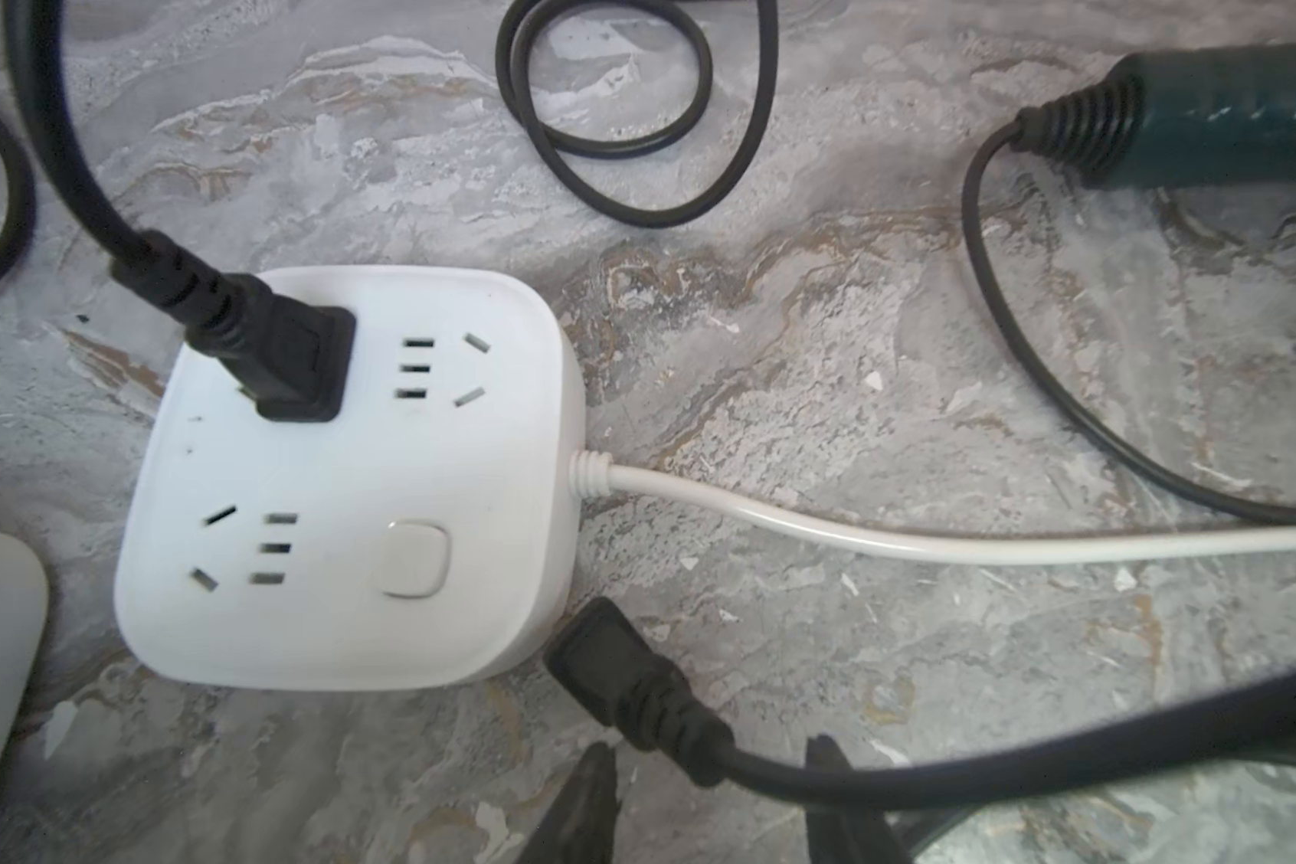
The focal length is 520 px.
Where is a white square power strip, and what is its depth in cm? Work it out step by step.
Pixel: (358, 550)
Edges: (142, 467), (569, 489)
Size in the image = sqrt((569 - 142)^2 + (489 - 467)^2) = 428 px
Physical size ≈ 9.8 cm
Distance = focal length * physical size / size in the image = 520 * 9.8 / 428 = 11.9 cm
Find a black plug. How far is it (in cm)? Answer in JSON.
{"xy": [282, 342], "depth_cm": 10.9}
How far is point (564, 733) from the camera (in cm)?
13.1
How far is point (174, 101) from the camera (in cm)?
18.0
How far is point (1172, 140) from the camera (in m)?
0.147
